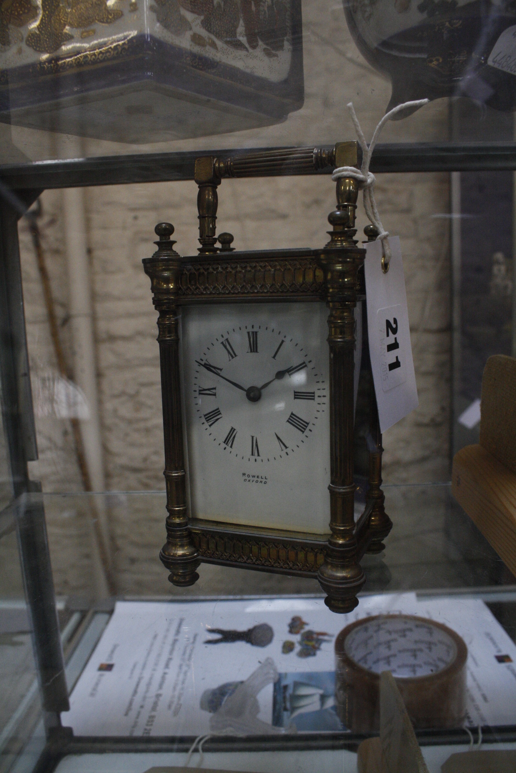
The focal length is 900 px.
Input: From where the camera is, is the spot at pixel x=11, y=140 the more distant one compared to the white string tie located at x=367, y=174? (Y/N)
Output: Y.
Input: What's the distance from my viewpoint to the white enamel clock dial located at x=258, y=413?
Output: That's 34.1 centimetres.
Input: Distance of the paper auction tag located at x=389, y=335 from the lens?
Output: About 35.0 centimetres from the camera.
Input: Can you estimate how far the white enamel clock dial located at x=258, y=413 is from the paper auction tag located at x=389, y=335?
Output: ~6.0 centimetres
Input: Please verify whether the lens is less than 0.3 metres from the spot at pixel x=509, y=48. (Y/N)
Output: N.
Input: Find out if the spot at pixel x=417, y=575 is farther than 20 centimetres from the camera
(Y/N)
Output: Y.
